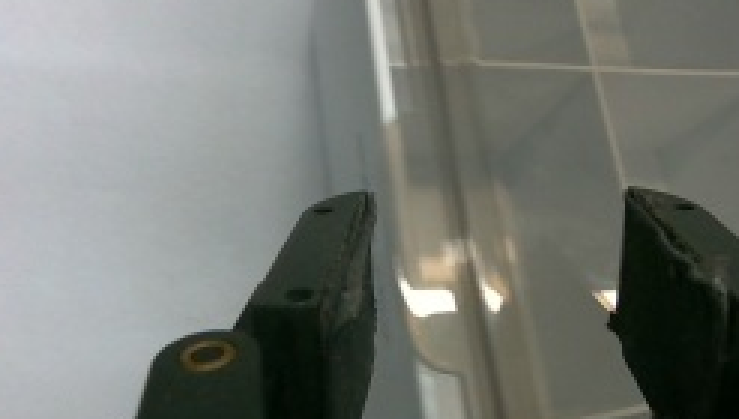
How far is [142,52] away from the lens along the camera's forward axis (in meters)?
0.19

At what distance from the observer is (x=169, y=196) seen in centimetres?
18.3

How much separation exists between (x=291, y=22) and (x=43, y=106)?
0.07 meters

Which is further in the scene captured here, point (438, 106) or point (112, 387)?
point (112, 387)

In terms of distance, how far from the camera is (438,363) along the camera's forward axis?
0.10 m

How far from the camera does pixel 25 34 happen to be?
18.8 centimetres

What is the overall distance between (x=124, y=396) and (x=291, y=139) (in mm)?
81

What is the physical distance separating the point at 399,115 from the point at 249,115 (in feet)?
0.29

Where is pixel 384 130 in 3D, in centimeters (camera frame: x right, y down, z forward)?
(0.3, -1.4, 11.5)

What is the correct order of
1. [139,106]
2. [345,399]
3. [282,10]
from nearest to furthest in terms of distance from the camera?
1. [345,399]
2. [139,106]
3. [282,10]

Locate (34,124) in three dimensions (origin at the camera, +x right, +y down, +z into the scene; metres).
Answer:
(-0.087, -0.023, 0.181)

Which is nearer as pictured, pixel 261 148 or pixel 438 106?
pixel 438 106

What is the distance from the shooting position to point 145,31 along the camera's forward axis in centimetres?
19.6

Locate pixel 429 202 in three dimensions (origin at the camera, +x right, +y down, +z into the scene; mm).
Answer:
(10, -1, 106)

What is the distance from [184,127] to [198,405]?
13.9 centimetres

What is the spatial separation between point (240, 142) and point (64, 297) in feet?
0.20

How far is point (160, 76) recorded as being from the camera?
0.19 m

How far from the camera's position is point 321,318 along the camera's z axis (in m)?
0.07

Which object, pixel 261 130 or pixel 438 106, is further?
pixel 261 130

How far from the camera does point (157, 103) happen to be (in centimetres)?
19.0

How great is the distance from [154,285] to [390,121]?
9.0cm

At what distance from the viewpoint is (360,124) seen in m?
0.13

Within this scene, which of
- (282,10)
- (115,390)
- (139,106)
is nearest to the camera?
(115,390)
